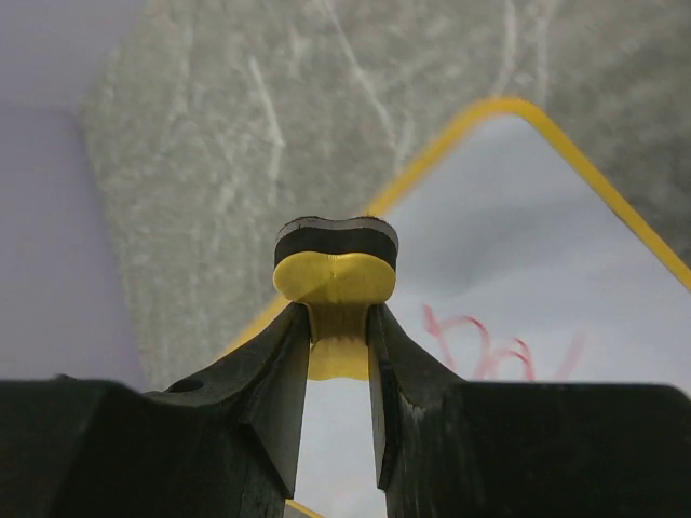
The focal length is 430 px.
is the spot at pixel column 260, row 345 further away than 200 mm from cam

No

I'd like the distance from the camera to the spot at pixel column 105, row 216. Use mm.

Around 727 mm

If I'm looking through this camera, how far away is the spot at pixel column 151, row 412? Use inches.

Around 1.6 in

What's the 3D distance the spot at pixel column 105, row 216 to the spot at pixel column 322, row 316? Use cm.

Around 72.9 cm

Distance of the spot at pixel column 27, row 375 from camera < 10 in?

No

